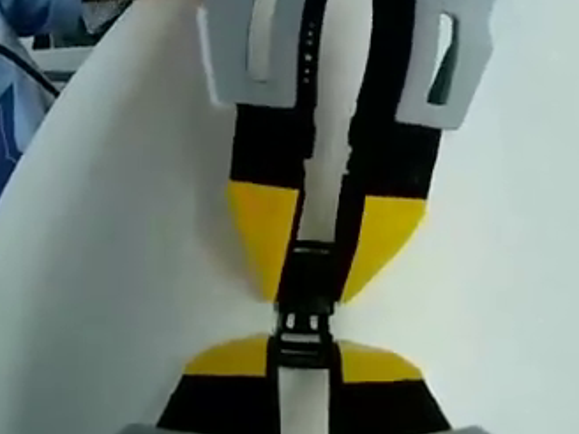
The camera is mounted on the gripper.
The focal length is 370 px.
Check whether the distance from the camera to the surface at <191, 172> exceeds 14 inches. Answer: No
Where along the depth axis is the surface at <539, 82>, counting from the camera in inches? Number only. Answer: 8.1
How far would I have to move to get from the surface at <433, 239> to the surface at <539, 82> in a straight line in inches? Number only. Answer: 6.3
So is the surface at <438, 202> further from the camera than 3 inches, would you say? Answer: Yes
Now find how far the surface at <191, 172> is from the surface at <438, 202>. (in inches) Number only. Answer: 4.5
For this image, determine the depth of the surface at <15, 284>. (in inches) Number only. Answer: 5.3
